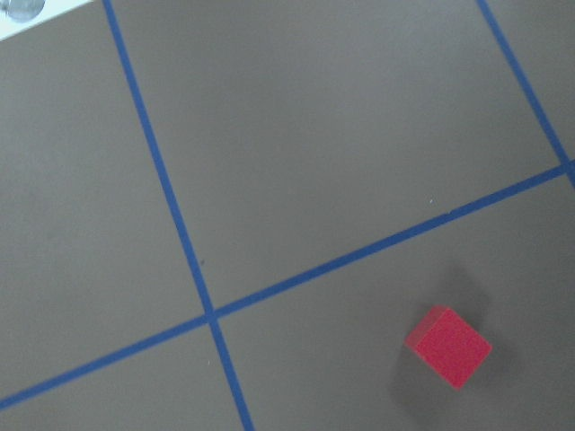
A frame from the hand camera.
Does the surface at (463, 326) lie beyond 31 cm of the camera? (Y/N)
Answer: Y
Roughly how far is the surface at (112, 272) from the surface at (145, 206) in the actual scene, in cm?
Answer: They're about 8.1 cm apart.
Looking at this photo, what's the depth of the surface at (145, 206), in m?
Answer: About 0.471 m.
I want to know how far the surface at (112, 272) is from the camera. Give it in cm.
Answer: Depth: 45.8 cm.
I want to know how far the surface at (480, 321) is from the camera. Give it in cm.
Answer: It's 42.0 cm away.
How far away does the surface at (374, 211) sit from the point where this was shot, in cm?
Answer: The surface at (374, 211) sits about 45.3 cm away.
